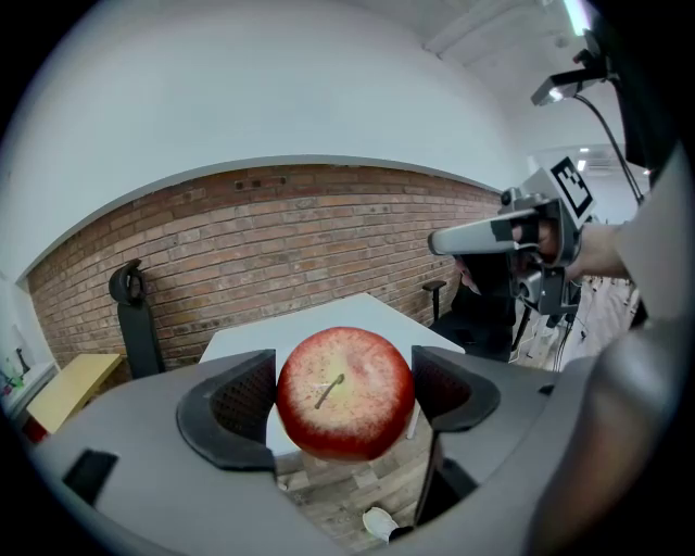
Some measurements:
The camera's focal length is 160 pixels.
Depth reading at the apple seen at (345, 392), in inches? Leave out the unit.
3.0
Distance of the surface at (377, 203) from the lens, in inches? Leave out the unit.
34.0
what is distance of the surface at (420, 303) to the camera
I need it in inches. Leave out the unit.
45.7
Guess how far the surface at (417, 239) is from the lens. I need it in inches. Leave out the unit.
40.7
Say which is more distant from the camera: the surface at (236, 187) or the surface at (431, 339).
surface at (236, 187)
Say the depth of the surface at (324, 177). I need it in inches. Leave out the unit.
28.4
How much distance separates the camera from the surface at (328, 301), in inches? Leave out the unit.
33.5
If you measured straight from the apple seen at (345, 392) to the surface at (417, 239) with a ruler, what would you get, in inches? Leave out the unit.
43.7
